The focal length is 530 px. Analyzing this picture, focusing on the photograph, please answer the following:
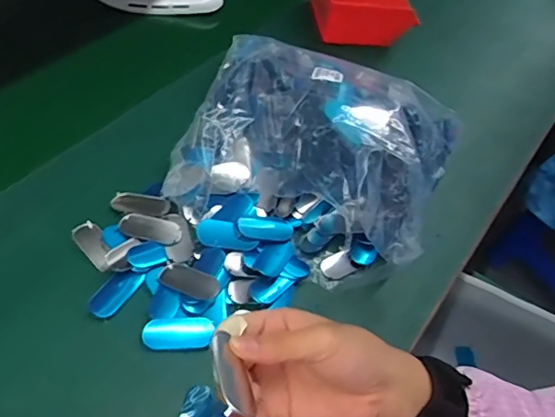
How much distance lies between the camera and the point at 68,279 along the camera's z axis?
0.449m

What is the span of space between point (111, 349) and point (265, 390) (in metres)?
0.155

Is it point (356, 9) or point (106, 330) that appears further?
point (356, 9)

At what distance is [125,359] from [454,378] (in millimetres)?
255

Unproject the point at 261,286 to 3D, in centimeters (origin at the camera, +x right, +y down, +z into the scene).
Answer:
(-1.4, 7.0, 47.7)

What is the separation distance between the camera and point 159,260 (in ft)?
1.572

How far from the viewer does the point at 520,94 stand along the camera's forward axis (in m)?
0.657

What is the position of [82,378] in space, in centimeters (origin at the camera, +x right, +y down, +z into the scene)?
(-15.7, 13.7, 42.8)

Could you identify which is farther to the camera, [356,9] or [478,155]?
[356,9]

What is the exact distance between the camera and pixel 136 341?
0.442m

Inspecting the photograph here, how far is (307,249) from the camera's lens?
52.8 cm

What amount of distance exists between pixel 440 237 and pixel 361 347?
24.7 centimetres

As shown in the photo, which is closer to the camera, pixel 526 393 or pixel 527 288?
pixel 526 393

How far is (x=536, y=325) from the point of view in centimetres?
66.0

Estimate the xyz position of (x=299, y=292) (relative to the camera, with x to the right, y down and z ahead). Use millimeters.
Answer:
(20, 77, 491)

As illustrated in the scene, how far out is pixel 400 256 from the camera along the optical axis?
46.1 cm

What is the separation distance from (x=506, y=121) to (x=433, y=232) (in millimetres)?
173

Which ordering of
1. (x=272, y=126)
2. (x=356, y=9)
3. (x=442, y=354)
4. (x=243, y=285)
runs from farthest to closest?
(x=442, y=354)
(x=356, y=9)
(x=272, y=126)
(x=243, y=285)

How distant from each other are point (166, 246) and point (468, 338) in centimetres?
49.4

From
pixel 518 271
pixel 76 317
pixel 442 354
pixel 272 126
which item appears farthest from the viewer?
pixel 518 271

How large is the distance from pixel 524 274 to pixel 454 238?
858 mm

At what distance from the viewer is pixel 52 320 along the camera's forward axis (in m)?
0.435

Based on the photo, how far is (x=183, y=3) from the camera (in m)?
0.724
